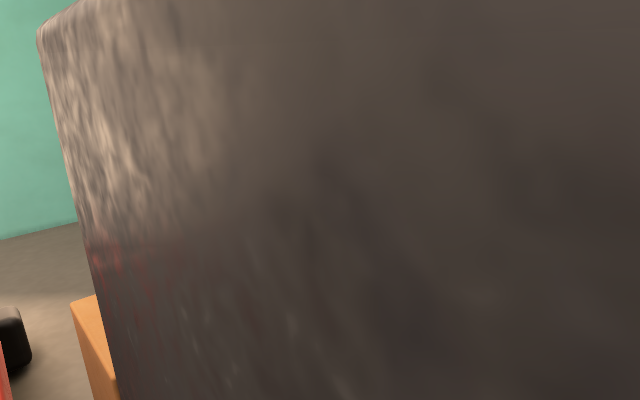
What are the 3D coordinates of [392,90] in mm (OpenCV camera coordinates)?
(21, -32, 134)

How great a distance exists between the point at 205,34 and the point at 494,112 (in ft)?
0.510

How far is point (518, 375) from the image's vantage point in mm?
123

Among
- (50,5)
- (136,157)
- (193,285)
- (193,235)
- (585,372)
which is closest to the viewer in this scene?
(585,372)

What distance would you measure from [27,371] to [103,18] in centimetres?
149.5

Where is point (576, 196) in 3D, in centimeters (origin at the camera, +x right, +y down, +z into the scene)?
(5.6, -0.1, 10.0)

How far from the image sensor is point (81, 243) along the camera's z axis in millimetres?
2486

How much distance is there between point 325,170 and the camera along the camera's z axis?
169 millimetres

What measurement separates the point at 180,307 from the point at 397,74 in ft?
0.946

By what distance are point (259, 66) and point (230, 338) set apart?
0.177 metres

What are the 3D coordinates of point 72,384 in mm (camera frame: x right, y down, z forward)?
(-737, 549, 1360)

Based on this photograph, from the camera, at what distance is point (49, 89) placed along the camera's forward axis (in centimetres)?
58.7

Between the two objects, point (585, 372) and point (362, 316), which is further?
point (362, 316)

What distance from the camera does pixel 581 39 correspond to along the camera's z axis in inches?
3.63

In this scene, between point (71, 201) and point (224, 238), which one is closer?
point (224, 238)

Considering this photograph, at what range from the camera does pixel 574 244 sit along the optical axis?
103 mm

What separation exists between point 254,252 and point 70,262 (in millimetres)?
2356

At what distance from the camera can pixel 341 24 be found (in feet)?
0.474

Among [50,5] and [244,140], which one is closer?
[244,140]

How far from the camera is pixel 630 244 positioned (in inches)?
3.70

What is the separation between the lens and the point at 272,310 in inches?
9.12

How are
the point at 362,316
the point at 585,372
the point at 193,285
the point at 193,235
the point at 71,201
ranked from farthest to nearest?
the point at 71,201 → the point at 193,285 → the point at 193,235 → the point at 362,316 → the point at 585,372

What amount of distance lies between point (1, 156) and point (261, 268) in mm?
2920
